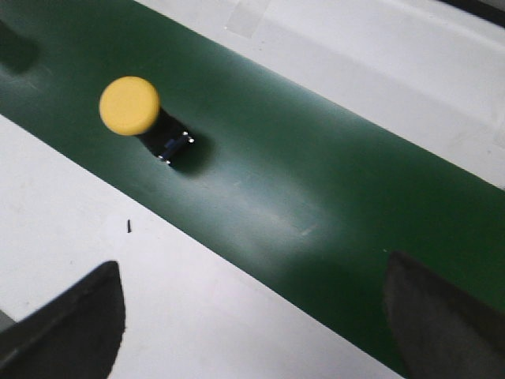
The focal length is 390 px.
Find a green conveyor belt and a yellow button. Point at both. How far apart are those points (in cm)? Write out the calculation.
Green conveyor belt: pixel (301, 191), depth ≈ 29.4 cm
Yellow button: pixel (130, 99), depth ≈ 21.1 cm
Difference in the image plane ≈ 11.6 cm
Depth difference = 29.4 − 21.1 = 8.3 cm
Total distance = √(difference in the image plane² + depth difference²) = √(11.6² + 8.3²) = 14.3 cm
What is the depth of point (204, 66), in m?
0.325
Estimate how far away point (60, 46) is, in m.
0.350
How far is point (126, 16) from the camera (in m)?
0.345
